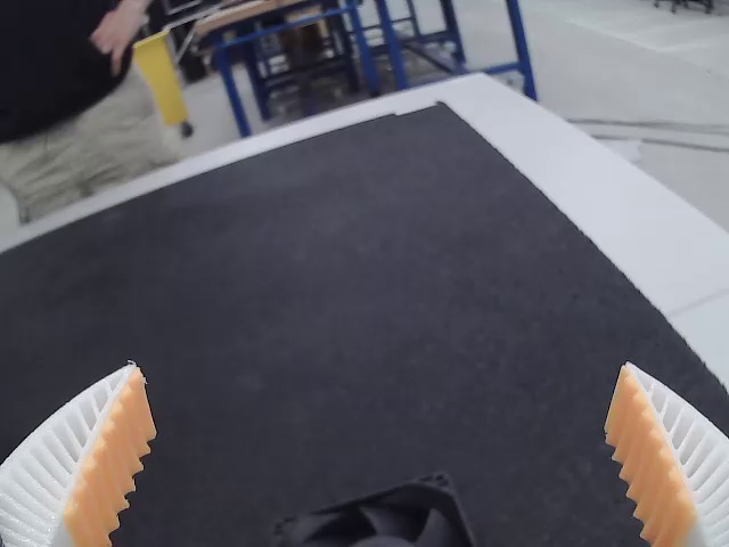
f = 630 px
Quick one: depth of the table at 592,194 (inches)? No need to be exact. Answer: About 23 in
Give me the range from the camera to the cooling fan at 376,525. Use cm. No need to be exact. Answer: About 28 cm
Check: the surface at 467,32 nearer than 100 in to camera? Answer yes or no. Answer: No
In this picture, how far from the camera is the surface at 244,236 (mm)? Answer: About 693 mm
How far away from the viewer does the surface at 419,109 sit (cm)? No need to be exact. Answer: About 95 cm
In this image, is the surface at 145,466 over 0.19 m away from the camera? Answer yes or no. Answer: Yes
